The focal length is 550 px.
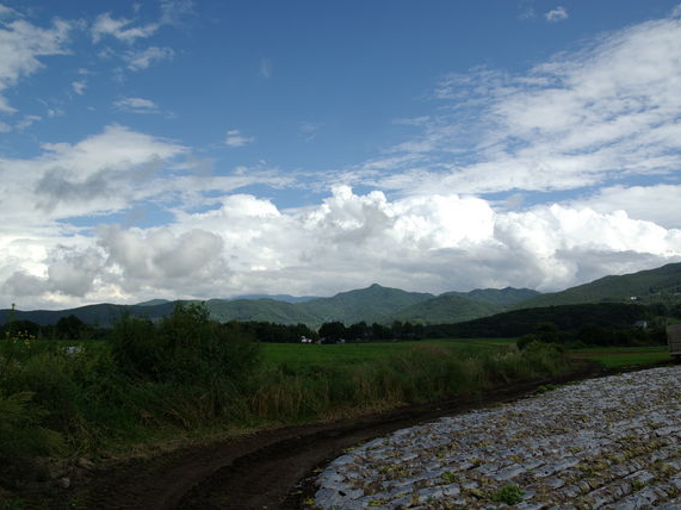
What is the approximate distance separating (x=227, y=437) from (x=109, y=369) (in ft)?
13.5

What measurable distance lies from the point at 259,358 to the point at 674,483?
44.9 feet

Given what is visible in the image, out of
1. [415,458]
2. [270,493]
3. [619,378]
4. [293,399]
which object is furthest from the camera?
[619,378]

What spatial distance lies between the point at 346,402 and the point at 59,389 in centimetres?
1044

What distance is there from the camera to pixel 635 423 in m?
14.8

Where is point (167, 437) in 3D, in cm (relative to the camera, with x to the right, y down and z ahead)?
(-461, 489, 1459)

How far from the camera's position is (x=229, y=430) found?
15861 mm

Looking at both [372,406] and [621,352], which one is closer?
[372,406]

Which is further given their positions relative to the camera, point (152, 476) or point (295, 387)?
point (295, 387)

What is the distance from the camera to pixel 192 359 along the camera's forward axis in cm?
1763

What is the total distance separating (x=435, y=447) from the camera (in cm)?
1320

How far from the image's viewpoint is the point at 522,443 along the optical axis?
1273 centimetres

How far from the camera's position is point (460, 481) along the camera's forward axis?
983 cm

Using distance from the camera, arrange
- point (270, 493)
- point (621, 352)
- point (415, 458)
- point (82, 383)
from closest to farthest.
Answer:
point (270, 493) < point (415, 458) < point (82, 383) < point (621, 352)

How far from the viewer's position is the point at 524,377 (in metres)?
34.1

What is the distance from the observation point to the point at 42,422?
12.6 meters

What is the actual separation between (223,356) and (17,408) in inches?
315

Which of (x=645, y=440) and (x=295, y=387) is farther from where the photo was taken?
(x=295, y=387)

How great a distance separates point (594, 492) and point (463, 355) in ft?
75.7

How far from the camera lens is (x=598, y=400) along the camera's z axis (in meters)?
20.6

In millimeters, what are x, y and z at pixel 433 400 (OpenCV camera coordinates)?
(4016, 6328, 23792)

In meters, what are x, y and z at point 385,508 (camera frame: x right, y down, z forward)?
(0.72, 4.05, 8.79)

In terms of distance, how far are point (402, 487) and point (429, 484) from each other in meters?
0.52
